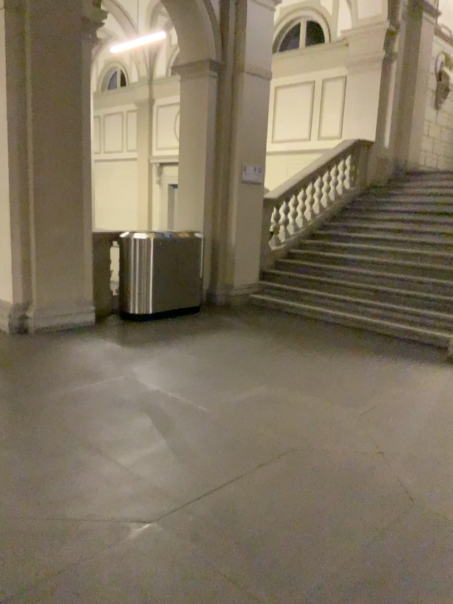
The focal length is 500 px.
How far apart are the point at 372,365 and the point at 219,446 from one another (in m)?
2.08

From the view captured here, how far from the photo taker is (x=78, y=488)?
241 centimetres

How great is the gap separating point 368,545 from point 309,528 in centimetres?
25

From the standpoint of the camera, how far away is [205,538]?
2.10 meters

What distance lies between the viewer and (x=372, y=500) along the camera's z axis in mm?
2434

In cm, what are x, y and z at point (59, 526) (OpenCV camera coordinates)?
(-71, 98, 213)

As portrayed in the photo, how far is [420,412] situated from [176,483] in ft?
6.17

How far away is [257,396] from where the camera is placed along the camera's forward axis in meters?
3.70

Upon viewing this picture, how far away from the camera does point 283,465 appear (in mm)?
2729

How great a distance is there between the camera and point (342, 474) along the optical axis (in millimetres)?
2658

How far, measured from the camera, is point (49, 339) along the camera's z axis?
4.87 metres

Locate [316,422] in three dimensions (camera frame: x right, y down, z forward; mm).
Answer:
(594, 832, 3299)

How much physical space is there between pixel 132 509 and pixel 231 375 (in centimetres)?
193

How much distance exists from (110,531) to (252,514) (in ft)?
2.04

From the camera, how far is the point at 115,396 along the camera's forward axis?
3.56m

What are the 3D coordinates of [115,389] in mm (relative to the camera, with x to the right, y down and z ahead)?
(-807, 690, 3695)

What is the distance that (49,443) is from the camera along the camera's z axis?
2842 mm
